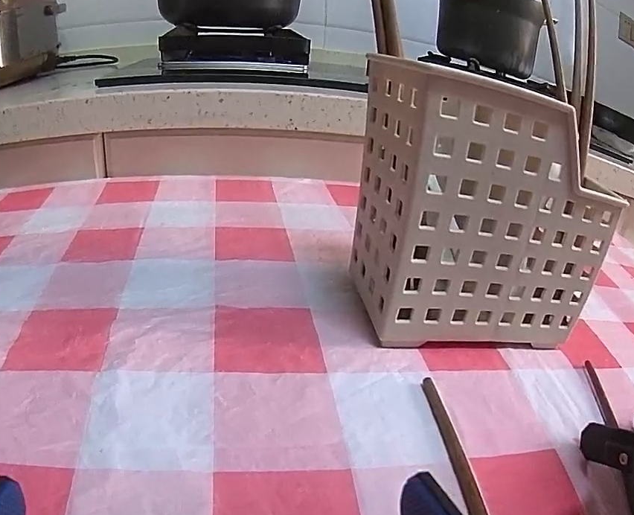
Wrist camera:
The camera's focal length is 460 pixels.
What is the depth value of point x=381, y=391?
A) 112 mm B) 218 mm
B

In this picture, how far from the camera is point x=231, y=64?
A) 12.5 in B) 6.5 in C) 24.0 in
C

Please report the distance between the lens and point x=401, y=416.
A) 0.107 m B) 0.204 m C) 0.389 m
B

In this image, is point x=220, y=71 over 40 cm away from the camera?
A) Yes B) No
A

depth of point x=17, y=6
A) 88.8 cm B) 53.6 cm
B

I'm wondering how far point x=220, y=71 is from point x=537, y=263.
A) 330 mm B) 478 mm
B

